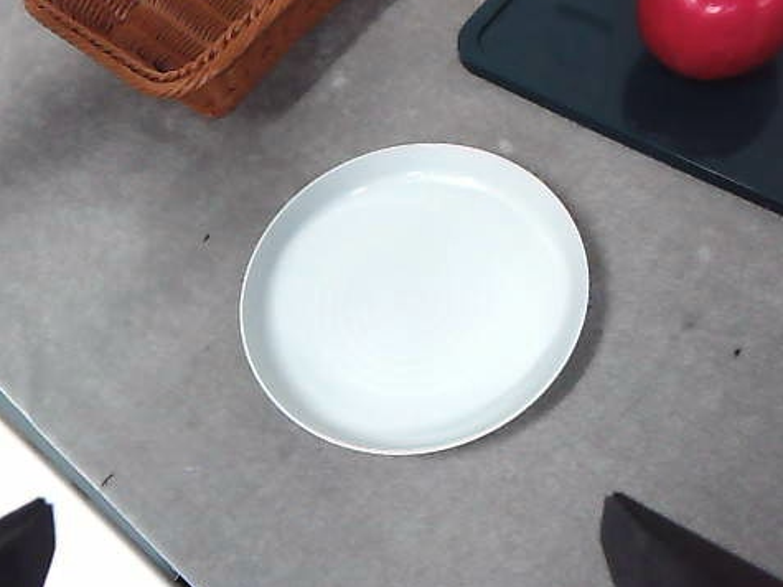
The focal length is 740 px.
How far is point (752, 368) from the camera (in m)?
0.35
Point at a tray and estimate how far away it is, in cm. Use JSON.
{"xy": [579, 46], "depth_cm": 44.7}
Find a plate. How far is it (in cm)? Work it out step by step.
Position in the image: (414, 297)
Opposite edges: (239, 300), (587, 300)
Span in the image = 587 - 239 = 348 px
Real span: about 18.5 cm
Depth = focal length * real span / span in the image = 740 * 18.5 / 348 = 39.3 cm
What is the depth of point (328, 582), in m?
0.36
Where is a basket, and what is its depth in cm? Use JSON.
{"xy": [201, 4], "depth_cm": 54.7}
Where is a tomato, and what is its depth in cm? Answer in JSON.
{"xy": [726, 10], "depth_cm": 36.4}
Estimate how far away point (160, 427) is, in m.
0.42
